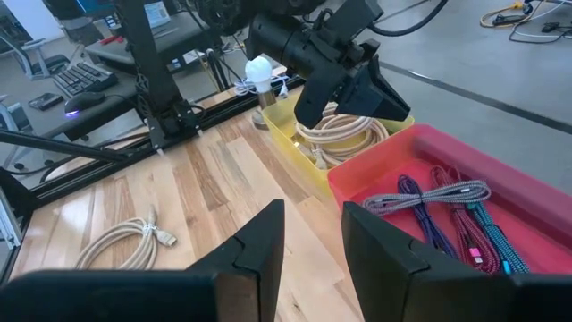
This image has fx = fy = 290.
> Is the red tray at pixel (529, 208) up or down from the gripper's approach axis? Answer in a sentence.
Shift down.
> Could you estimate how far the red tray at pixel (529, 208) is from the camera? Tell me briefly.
Approximately 35.0 centimetres.
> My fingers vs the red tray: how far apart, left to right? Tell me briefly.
Should be 28.0 centimetres to the right.
